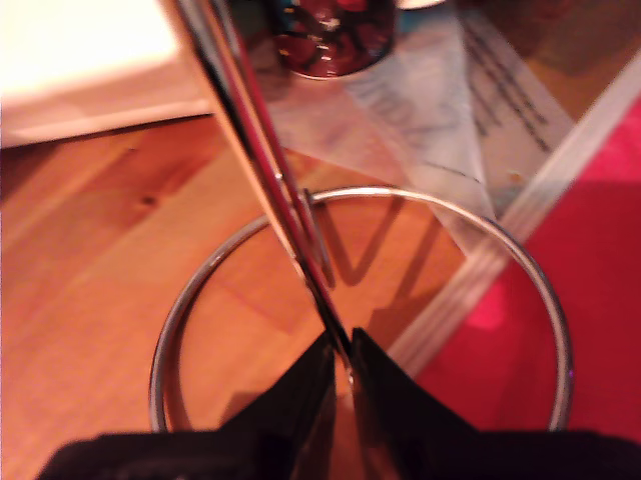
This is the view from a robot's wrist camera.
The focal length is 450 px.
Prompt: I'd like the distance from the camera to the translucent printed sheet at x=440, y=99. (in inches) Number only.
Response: 8.7

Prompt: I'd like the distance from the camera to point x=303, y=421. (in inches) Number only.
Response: 3.3

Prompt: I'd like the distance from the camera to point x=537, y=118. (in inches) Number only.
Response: 8.0

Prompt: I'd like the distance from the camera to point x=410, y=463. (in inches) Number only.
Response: 2.6

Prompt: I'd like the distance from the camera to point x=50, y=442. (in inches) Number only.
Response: 6.1

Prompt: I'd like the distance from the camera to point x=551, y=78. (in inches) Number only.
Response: 8.5

